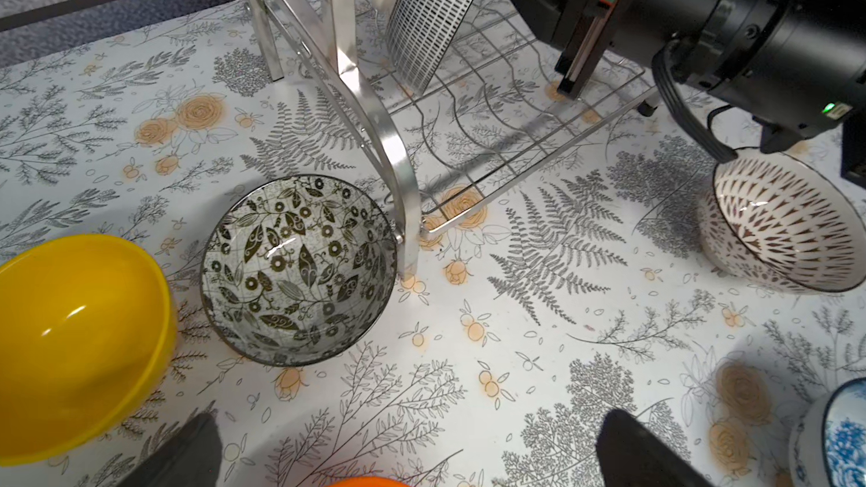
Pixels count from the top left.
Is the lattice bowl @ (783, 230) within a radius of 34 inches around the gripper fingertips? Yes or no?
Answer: Yes.
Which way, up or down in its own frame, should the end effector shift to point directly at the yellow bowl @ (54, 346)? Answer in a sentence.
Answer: In the tool frame, pointing straight at the yellow bowl @ (54, 346) requires the gripper to move down.
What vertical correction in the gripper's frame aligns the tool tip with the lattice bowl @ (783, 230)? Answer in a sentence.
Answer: The gripper's vertical error to the lattice bowl @ (783, 230), expressed in its own frame, is 3.1 inches down.
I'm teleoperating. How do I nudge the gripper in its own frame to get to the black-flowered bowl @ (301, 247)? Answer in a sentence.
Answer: It's 3.1 inches to the left, 2.7 inches down and 7.3 inches forward in the gripper's frame.
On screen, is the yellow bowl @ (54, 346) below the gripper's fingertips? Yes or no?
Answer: No.
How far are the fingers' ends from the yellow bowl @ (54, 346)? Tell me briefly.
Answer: 10.3 inches away.
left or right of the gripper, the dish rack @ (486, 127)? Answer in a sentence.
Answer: That's right.
